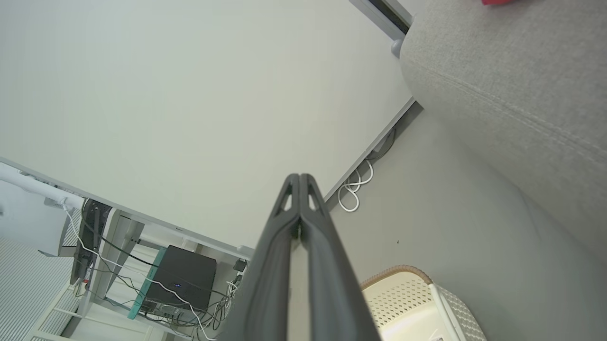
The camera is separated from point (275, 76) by sixty-five centimetres.
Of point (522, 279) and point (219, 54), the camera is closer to point (522, 279).
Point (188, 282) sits one hundred eighty-six centimetres from the camera.
